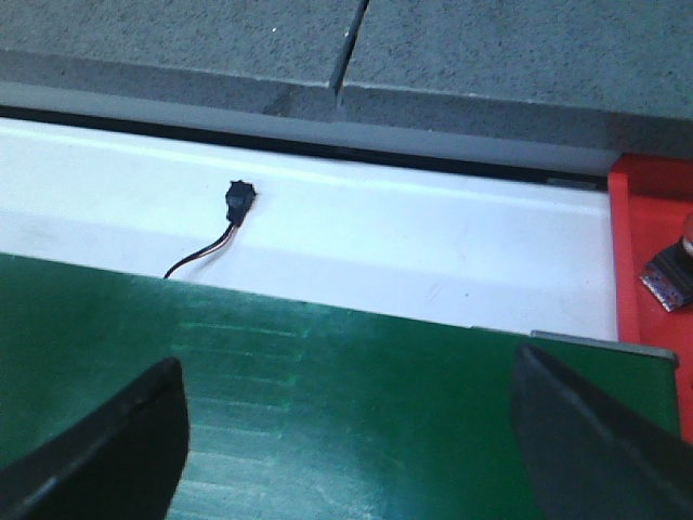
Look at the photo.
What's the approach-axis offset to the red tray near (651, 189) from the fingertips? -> About 313 mm
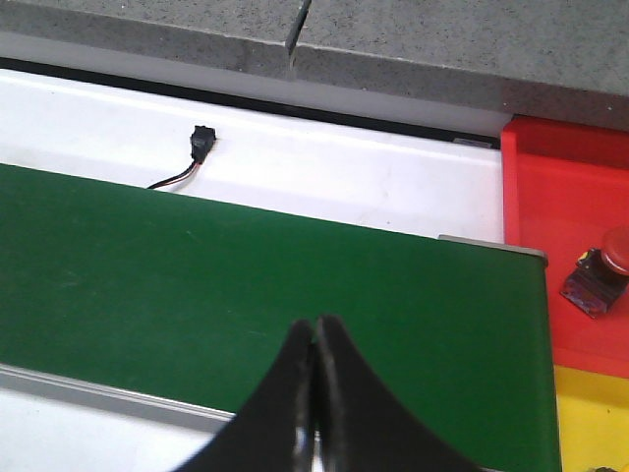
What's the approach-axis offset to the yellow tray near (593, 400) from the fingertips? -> About 194 mm
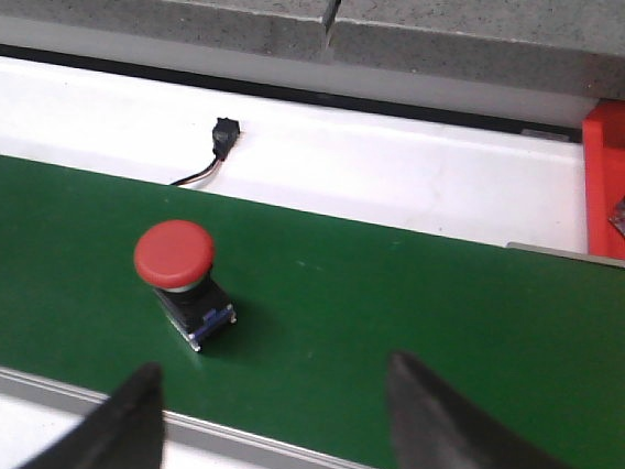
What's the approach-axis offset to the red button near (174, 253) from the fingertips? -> About 135 mm
